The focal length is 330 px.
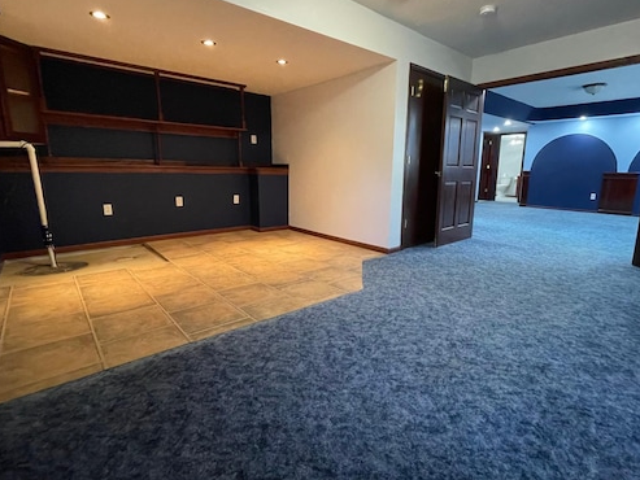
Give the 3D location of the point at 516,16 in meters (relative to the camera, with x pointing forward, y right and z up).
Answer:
(2.83, 1.80, 2.05)

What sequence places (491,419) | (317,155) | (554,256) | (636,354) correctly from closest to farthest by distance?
(491,419) → (636,354) → (554,256) → (317,155)

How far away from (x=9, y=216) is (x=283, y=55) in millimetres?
3070

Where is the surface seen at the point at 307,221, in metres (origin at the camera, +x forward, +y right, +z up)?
(4.78, -0.17, 0.29)

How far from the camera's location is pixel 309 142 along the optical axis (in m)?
4.49

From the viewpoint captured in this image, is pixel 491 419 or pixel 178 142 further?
pixel 178 142

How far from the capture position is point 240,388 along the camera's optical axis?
1431 millimetres

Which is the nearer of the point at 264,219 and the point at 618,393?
the point at 618,393

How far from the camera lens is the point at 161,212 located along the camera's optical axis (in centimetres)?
426

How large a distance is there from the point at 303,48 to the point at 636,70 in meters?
4.95

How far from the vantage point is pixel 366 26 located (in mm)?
2877

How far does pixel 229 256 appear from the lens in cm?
356

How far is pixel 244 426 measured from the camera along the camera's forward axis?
123 centimetres

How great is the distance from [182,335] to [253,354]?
482 millimetres

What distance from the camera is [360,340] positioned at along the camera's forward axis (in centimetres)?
179

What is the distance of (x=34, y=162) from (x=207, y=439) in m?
3.01

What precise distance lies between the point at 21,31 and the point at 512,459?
4.51m

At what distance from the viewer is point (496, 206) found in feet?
26.6

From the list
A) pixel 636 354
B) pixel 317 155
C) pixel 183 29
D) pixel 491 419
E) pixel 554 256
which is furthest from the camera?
pixel 317 155

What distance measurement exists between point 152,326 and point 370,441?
1.44 meters

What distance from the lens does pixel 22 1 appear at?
2.36 m

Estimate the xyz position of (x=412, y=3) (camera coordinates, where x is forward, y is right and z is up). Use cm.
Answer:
(271, 80, 204)

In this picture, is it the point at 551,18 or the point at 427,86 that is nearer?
the point at 551,18
